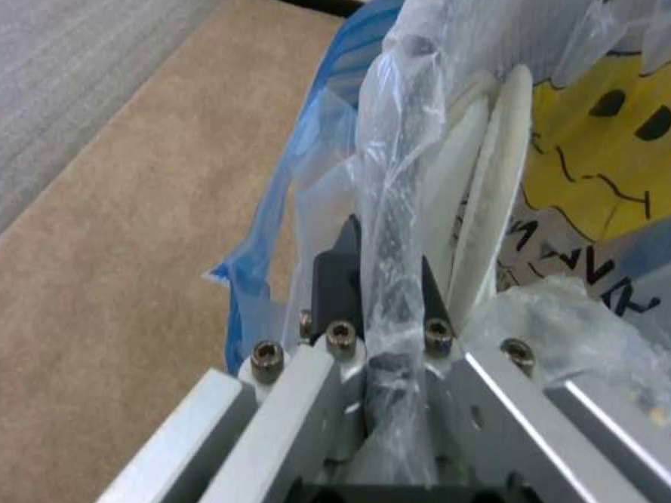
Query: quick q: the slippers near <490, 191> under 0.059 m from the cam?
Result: nope
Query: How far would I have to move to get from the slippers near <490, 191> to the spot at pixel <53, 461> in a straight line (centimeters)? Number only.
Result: 50.3
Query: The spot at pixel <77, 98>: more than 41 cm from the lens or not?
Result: yep
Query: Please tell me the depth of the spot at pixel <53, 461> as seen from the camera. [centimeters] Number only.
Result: 41.4
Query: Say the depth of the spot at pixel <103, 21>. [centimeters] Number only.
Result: 98.1
